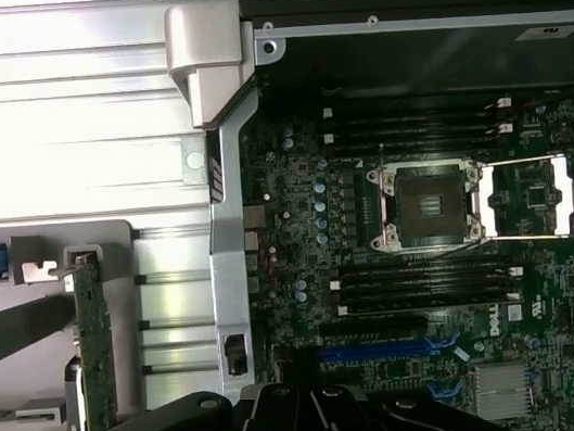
From where the picture was taken, pixel <501, 33> is about 239 millimetres away.
Between pixel <392, 49> and pixel <303, 152>, the object deeper in the scene is pixel <303, 152>.
From pixel <50, 336> to pixel <501, 33> it is 398 millimetres.
The estimated distance from pixel <303, 152> to pixel <384, 368> is 193 millimetres.
